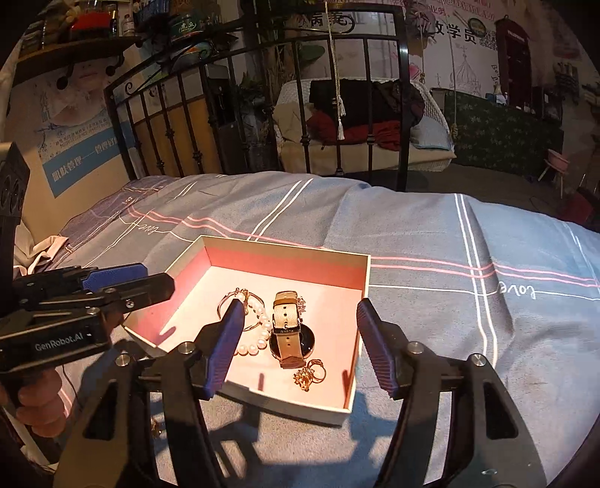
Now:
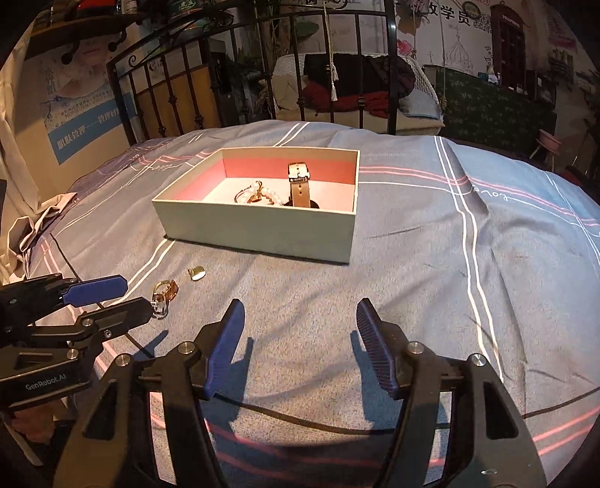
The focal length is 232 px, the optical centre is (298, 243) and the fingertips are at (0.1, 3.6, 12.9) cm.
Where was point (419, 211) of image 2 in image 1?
[435, 339]
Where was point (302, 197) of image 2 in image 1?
[290, 348]
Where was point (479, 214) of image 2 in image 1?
[502, 332]
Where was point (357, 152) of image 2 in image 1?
[366, 256]
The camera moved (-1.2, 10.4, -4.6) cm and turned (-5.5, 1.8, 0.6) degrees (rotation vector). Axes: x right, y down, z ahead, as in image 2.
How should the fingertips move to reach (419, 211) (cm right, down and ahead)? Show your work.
In image 1: (435, 339)
Lens distortion: too large to triangulate
Depth by eye ≈ 22.9 cm
Right of the camera ≈ 13.3 cm
Down from the camera ≈ -3.5 cm
Offset = (right, down, depth) − fingertips = (13.3, -3.5, 22.9) − (0.1, 3.6, 12.9) = (13.2, -7.1, 10.0) cm
Would closing now pinch that exact spot? no
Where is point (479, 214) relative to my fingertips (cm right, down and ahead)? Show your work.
In image 1: (502, 332)
Lens distortion: too large to triangulate
Depth by eye ≈ 20.4 cm
Right of the camera ≈ 20.7 cm
Down from the camera ≈ -3.3 cm
Offset = (right, down, depth) − fingertips = (20.7, -3.3, 20.4) − (0.1, 3.6, 12.9) = (20.6, -6.9, 7.5) cm
Would closing now pinch that exact spot? no
